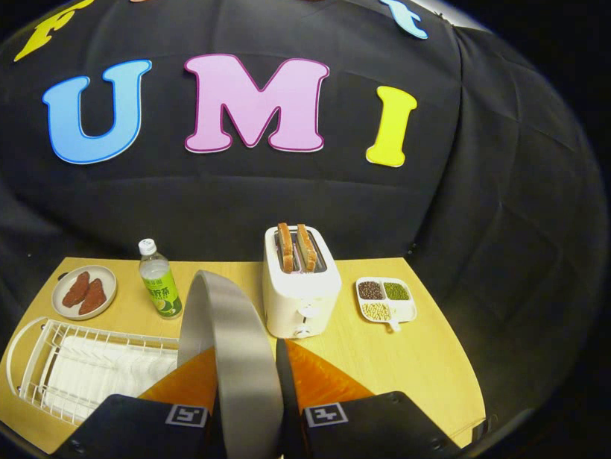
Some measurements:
Query: Where in the image can you see a wooden table? Answer "none" if you can't see it.
Result: x=418, y=371
Query: Where in the image can you see a green drink bottle? Answer "none" if you can't see it.
Result: x=158, y=281
